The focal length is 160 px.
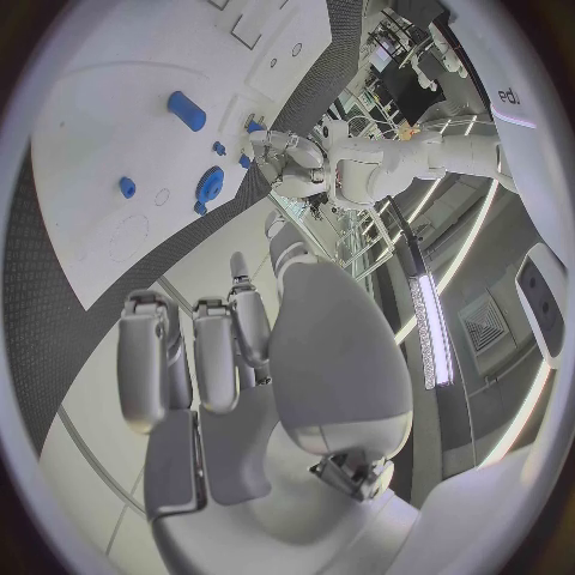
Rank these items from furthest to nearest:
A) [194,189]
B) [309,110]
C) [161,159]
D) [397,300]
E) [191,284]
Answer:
[397,300]
[191,284]
[309,110]
[194,189]
[161,159]

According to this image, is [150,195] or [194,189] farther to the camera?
[194,189]

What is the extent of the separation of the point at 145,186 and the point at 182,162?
0.193ft

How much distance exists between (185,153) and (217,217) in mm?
276

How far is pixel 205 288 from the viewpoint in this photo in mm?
1016

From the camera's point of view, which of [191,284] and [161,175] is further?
[191,284]

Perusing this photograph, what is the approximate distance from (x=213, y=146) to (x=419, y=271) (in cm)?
79.4

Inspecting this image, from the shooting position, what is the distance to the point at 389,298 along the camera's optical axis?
2548 mm

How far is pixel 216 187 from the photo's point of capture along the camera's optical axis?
0.859 feet

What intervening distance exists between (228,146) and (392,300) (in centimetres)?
309.6

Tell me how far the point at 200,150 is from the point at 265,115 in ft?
0.471

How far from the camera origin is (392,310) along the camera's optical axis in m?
2.411

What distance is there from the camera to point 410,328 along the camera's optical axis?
53.36 inches

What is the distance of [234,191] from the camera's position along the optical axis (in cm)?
39.7

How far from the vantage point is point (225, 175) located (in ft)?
0.988

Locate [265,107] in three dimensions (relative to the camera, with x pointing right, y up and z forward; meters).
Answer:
(-0.030, 0.256, 0.218)

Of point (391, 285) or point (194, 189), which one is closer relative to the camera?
point (194, 189)

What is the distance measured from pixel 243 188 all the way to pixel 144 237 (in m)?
0.332

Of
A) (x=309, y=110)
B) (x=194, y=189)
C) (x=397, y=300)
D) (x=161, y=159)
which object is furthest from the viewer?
(x=397, y=300)

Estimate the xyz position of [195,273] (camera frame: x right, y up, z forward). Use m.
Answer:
(-0.587, 0.076, 1.006)

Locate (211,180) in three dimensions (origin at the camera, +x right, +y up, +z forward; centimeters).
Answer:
(-12.5, 15.1, 24.5)

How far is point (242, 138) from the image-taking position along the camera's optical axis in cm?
24.9

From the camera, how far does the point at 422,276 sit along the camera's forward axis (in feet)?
1.775
